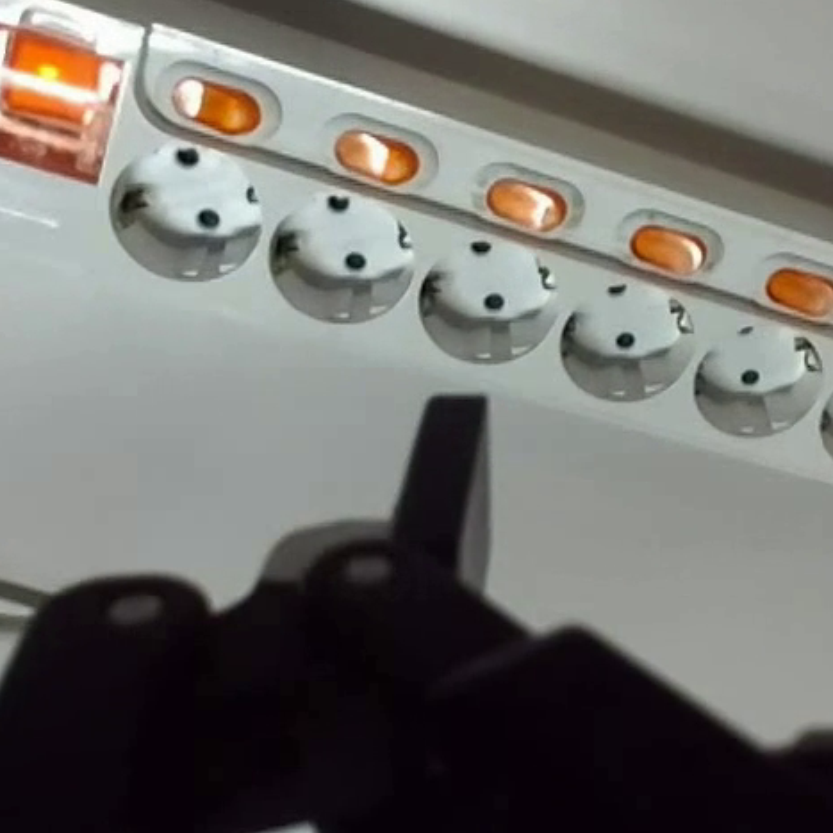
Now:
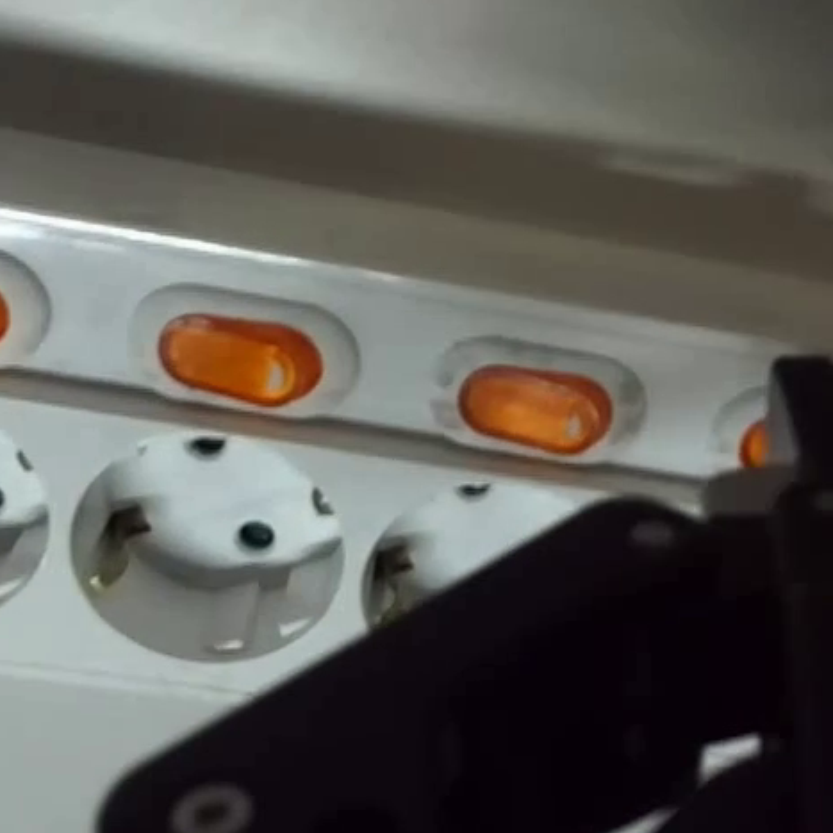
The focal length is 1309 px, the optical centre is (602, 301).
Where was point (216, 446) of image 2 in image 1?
[344, 205]
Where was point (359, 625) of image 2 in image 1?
[415, 313]
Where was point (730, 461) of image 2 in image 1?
[624, 247]
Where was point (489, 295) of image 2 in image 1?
[512, 141]
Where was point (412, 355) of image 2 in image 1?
[466, 167]
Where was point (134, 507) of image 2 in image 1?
[291, 235]
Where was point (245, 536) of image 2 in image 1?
[348, 261]
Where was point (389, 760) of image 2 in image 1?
on the gripper
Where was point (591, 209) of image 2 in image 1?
[565, 102]
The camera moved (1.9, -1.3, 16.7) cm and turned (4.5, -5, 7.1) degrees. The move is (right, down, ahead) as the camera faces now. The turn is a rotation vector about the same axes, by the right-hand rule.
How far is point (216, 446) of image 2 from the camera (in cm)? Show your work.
Same point in image 1: (344, 205)
Lens distortion: small
Without the rotation = (344, 205) rotated by (-4.5, 5, -7.1) degrees = (458, 333)
Disparity in x = 458 − 216 = 242 px
Pixels from centre = 458 − 602 = -144 px
Depth = (focal length × move right − pixels from centre × move ahead) / disparity = (1309 × 1.9 − (-144) × 16.7) / 242 = (2487.1 − (-2404.8)) / 242 = 4891.9 / 242 = 20.2 cm
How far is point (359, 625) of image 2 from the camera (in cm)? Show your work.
Same point in image 1: (415, 313)
Lens distortion: small
Without the rotation = (415, 313) rotated by (-4.5, 5, -7.1) degrees = (539, 431)
Disparity in y = 431 − 625 = -194 px
Pixels from centre = 431 − 301 = 130 px
Depth = (focal length × move down − pixels from centre × move ahead) / disparity = (1309 × (-1.3) − 130 × 16.7) / (-194) = (-1701.7 − 2171) / (-194) = -3872.7 / (-194) = 20.0 cm
